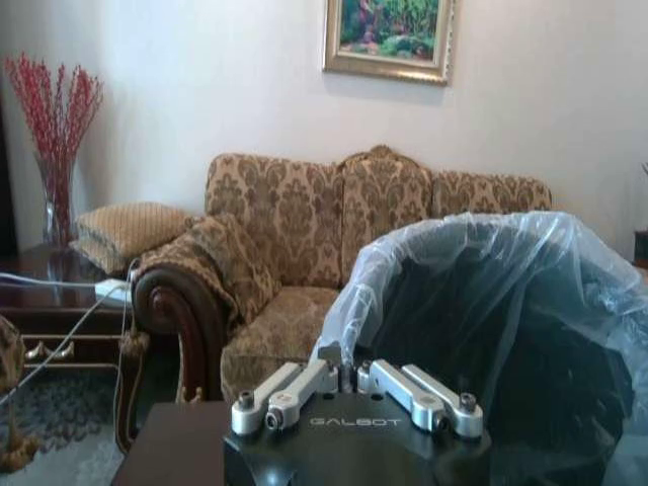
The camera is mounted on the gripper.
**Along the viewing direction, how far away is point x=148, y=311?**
1218 mm

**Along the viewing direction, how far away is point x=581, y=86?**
2296 mm

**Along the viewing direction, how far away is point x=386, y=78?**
2148 mm

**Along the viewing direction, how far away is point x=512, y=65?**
2229 mm

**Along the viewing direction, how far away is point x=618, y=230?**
2478 mm

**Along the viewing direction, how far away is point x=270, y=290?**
1606 mm

